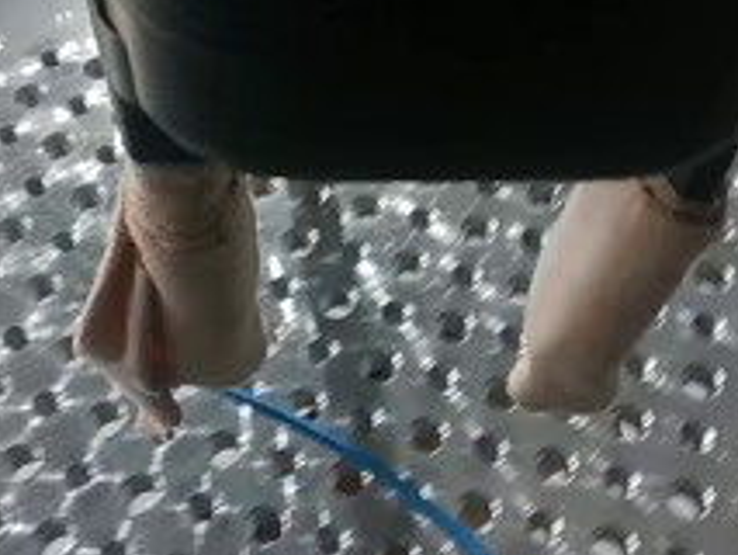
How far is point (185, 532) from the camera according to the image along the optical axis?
22.0cm

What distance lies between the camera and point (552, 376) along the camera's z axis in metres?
0.16

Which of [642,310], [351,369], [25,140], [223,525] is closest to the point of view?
[642,310]

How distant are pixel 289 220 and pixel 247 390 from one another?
0.158 ft

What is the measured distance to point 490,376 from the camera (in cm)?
24.1

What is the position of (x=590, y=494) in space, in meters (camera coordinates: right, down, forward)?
(0.047, 0.046, 0.225)

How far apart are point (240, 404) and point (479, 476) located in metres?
0.06

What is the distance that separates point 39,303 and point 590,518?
0.14m

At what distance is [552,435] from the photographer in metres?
0.23

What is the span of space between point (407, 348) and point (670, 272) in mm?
111

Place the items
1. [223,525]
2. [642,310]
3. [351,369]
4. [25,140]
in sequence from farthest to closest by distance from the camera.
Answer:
[25,140], [351,369], [223,525], [642,310]

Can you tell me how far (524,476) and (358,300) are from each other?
0.06m

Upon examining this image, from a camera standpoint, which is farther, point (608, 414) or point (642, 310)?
point (608, 414)

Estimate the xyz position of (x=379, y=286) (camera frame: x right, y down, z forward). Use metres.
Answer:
(0.002, 0.002, 0.254)

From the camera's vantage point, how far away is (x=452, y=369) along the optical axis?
24.2 cm

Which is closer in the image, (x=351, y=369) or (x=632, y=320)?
(x=632, y=320)

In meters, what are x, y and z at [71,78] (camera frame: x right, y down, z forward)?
(-0.083, -0.055, 0.290)

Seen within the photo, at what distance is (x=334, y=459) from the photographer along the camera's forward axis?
22.9 cm

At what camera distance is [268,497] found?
8.84 inches

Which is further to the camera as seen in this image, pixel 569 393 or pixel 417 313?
pixel 417 313

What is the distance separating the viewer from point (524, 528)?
0.22 meters

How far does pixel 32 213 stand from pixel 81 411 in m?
0.06

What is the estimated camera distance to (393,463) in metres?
0.23
